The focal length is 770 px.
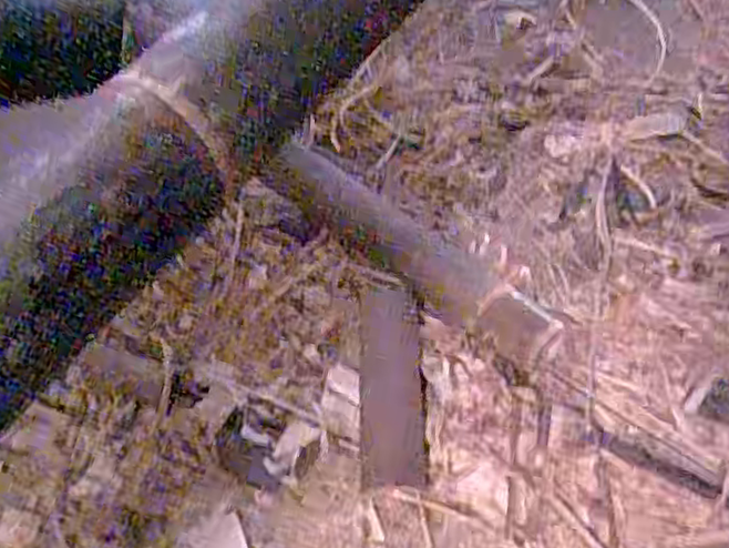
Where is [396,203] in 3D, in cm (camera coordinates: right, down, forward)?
(3.3, -7.3, 80.0)

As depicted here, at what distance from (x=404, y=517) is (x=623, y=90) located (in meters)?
0.567

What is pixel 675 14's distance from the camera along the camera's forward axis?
968 millimetres

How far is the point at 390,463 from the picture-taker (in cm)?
62.1

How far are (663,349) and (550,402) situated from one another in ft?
0.382

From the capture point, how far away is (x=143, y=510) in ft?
1.998

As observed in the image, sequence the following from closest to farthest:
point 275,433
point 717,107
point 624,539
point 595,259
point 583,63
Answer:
point 624,539, point 275,433, point 595,259, point 717,107, point 583,63

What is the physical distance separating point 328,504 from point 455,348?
0.166 metres

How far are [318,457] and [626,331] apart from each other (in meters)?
0.293

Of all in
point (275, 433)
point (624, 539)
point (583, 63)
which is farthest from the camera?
point (583, 63)

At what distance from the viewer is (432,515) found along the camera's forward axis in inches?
23.50

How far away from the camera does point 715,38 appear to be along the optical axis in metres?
0.943

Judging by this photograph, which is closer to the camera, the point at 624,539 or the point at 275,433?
the point at 624,539

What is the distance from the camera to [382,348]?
0.685m

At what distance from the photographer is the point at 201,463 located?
24.87 inches

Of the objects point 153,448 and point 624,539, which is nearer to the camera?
point 624,539

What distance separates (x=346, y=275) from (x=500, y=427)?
209mm

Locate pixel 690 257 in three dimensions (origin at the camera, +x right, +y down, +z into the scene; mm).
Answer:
(313, -15, 743)

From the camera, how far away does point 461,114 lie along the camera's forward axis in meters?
0.889

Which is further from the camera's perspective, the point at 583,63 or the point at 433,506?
the point at 583,63

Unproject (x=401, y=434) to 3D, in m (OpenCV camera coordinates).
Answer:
(0.030, 0.132, 0.636)

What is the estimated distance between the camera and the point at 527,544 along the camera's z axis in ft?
1.881

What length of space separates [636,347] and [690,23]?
1.635 ft
